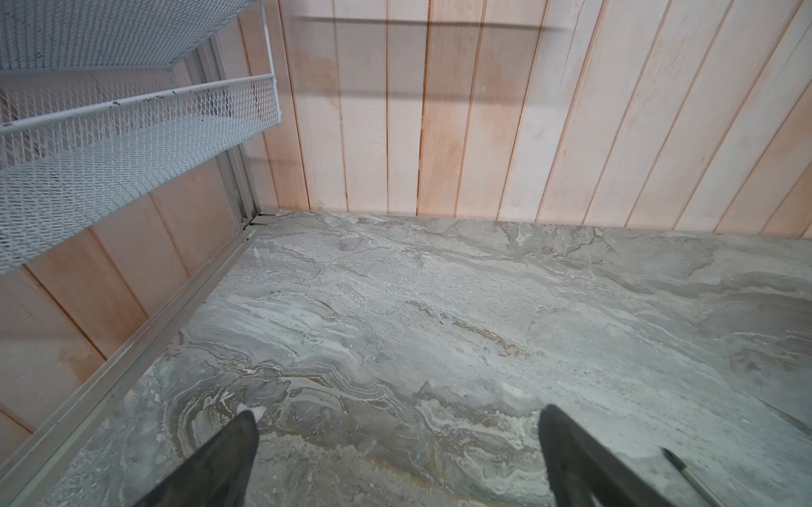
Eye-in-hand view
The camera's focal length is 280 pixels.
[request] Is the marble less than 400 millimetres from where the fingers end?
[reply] yes
